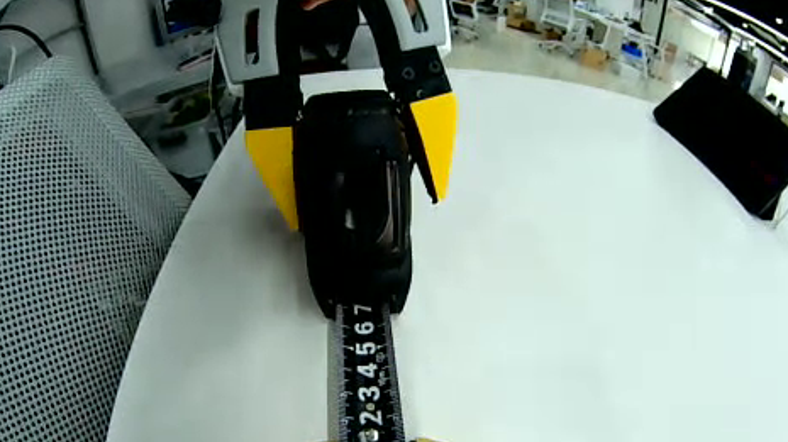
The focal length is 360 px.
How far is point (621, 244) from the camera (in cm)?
20.0
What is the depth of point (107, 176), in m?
0.191
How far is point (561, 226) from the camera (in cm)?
21.2
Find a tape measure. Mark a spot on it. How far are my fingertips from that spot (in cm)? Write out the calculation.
Where the fingertips would meet: pixel (385, 429), depth ≈ 12.5 cm
Tape measure: pixel (368, 398), depth ≈ 12.9 cm
Forward = object depth − fingertip depth = 12.9 − 12.5 = 0.4 cm
Right of the fingertips ≈ -0.6 cm
Down from the fingertips ≈ -1.1 cm
Total distance = √(forward² + right² + down²) = √(0.4² + (-0.6)² + (-1.1)²) = 1.3 cm
